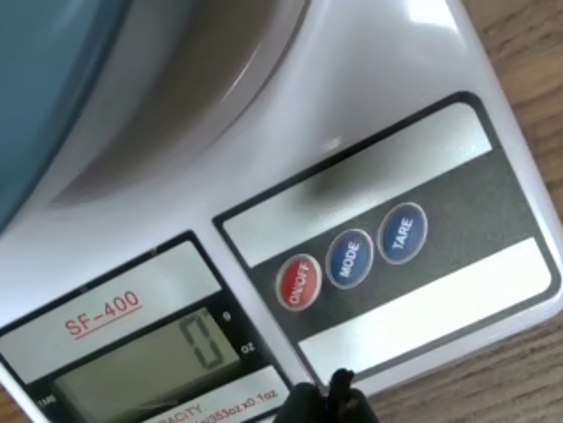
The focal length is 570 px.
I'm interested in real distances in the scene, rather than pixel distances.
Measured point to point, the point at (x=326, y=187) and the point at (x=456, y=385) are 2.9 inches apart.
Measured point to point, the point at (x=558, y=295) and the point at (x=266, y=272) are 2.8 inches apart.
Measured point to point, the point at (x=298, y=36) and the point at (x=39, y=371) are 4.4 inches apart.
Looking through the camera, the point at (x=456, y=385) is about 6.3 inches away.
Looking at the point at (x=39, y=371) and the point at (x=326, y=187), the one further back is the point at (x=39, y=371).
In this image, the depth of the point at (x=331, y=351) is roughly 5.8 inches.
